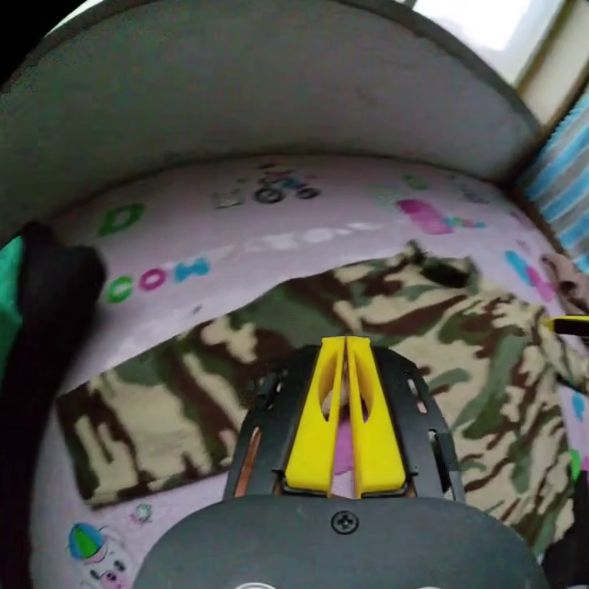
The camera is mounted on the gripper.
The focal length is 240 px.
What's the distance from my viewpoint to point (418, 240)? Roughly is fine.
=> 40 cm
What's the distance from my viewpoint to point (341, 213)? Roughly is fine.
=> 41 cm
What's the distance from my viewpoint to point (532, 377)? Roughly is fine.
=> 24 cm
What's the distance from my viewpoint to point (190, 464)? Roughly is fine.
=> 17 cm
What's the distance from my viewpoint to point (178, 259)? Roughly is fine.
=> 32 cm
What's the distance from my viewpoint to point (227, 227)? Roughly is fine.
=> 36 cm
